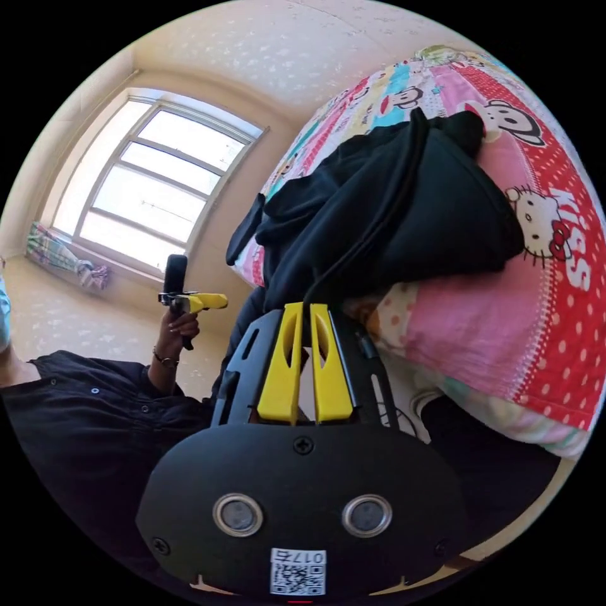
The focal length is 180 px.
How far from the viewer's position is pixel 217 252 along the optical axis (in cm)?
158.5

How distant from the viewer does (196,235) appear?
144.8cm

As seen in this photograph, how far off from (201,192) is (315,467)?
7.006ft

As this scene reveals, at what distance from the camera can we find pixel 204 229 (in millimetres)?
1465

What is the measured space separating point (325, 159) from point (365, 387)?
1.832 ft

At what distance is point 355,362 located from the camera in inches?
3.04

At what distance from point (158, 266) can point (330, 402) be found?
2.111m

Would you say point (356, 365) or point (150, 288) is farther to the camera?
point (150, 288)

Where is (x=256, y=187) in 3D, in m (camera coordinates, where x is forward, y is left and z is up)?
(1.526, 0.475, 1.239)

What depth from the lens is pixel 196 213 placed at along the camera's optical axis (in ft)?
4.915

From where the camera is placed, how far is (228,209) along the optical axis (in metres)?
1.496

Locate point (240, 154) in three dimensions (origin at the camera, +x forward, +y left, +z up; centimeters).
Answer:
(138.4, 66.6, 162.4)

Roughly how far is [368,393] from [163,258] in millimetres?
2109

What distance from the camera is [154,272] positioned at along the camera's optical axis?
1.411 metres

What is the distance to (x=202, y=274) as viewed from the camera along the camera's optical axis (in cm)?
158.4

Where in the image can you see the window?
(151,182)

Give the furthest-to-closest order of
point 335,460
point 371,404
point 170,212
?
point 170,212 → point 371,404 → point 335,460

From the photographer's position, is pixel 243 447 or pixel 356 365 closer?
pixel 243 447
